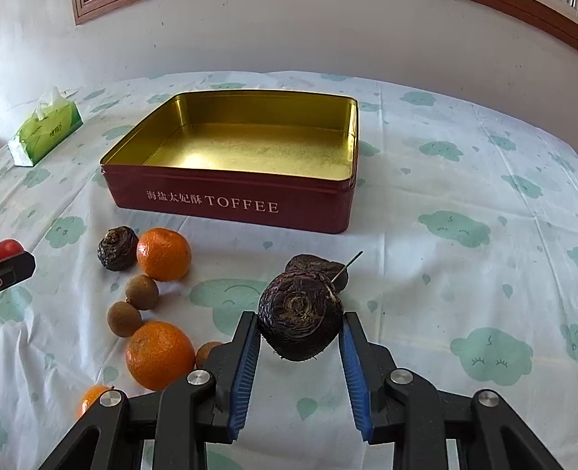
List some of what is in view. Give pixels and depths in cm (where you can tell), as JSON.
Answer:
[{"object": "dark wrinkled water chestnut", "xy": [299, 321]}, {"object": "white cloud-print cloth", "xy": [495, 254], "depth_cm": 21.8}]

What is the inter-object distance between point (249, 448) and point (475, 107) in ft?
1.971

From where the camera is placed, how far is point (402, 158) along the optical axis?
31.6 centimetres

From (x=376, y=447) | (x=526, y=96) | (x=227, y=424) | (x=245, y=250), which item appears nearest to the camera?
(x=227, y=424)

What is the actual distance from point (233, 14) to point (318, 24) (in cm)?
20.6

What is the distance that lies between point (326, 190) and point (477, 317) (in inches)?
5.74

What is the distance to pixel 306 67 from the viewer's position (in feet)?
2.031

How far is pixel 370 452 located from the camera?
4.99 inches

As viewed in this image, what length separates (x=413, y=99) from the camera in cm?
44.7

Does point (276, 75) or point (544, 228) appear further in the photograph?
point (276, 75)

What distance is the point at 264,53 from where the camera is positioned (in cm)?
61.9

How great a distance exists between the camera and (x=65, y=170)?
331 millimetres

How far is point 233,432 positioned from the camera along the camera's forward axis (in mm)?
64

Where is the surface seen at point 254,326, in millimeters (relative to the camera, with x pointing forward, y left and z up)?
(108, 13, -34)

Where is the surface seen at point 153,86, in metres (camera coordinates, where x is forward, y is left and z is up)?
(0.535, 0.290, 0.318)

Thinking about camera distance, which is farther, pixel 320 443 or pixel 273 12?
pixel 273 12

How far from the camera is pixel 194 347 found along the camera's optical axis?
0.173 m

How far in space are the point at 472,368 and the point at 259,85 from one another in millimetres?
510
